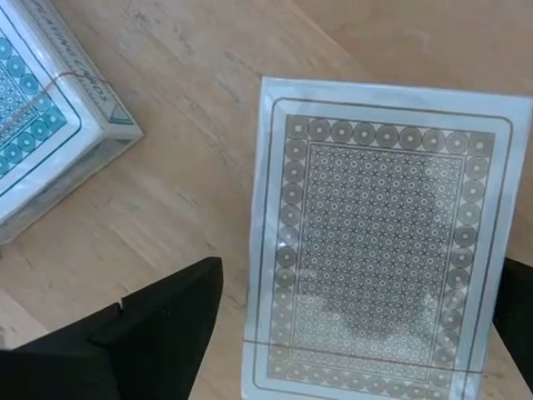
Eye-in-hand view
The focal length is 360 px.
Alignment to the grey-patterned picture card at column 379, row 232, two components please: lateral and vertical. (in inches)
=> That's 0.2 inches right and 0.7 inches up.
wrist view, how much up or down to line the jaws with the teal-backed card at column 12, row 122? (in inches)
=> Go 1.7 inches up.
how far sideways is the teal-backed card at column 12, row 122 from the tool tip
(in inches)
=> Estimate: 3.7 inches left.
